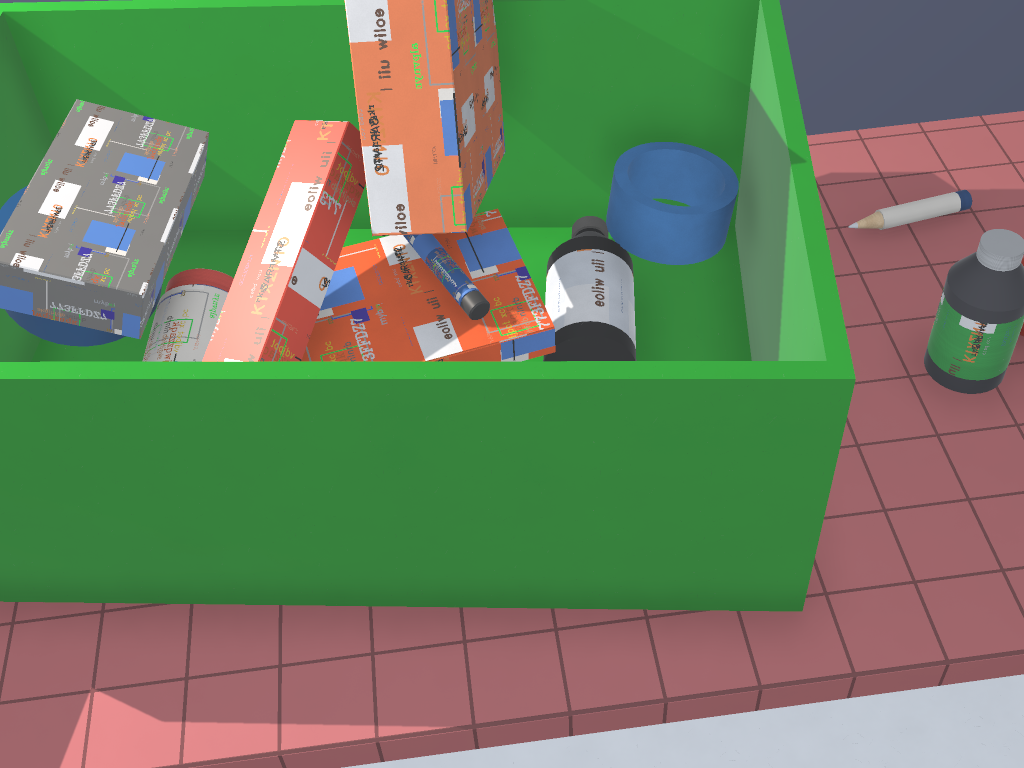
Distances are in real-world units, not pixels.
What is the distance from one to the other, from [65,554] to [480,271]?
1.064 ft

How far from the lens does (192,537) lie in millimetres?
762

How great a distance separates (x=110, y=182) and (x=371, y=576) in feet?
1.019

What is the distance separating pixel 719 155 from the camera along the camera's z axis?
1.002 metres

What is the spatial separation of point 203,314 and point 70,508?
0.175m

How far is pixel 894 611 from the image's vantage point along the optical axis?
0.789 m

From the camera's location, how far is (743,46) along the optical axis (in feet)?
3.042

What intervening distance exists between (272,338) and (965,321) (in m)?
0.487

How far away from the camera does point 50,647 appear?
80.1cm

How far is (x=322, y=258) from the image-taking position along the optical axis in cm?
75.4

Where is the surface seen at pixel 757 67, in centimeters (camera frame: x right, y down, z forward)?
(18.3, -23.6, 91.1)

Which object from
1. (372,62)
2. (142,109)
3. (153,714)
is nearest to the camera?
(372,62)

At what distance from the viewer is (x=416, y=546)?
2.489 ft

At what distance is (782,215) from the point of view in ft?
2.596

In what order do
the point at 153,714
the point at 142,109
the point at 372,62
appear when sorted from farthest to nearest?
the point at 142,109 → the point at 153,714 → the point at 372,62

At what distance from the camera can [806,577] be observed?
764 millimetres

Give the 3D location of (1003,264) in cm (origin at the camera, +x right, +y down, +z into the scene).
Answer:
(33.8, -8.2, 84.0)

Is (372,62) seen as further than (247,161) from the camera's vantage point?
No

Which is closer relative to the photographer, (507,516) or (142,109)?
(507,516)

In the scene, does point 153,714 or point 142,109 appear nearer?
point 153,714

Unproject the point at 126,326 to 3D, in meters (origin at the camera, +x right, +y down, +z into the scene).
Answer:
(-0.240, -0.036, 0.760)

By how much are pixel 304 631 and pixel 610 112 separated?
0.470 metres

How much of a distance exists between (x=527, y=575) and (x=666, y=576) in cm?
8.8
